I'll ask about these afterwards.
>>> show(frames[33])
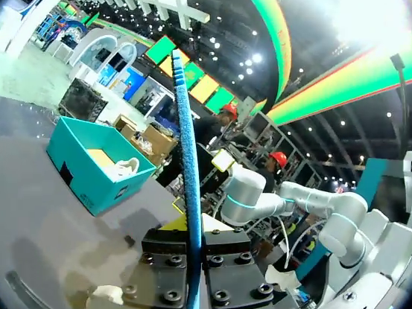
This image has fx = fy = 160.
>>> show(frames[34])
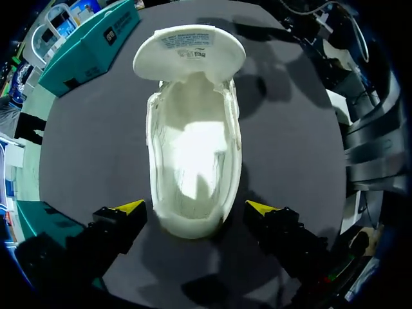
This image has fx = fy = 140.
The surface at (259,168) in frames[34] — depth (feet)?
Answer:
Looks like 0.7 ft.
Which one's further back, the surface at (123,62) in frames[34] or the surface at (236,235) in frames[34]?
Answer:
That would be the surface at (123,62) in frames[34].
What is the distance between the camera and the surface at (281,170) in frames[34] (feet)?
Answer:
Depth: 0.6 ft.
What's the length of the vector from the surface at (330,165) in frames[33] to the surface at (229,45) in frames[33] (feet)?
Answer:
Around 23.4 ft.
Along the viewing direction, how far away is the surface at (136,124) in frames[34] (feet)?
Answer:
Close to 0.7 ft.
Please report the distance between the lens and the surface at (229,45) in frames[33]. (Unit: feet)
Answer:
It's 16.8 ft away.
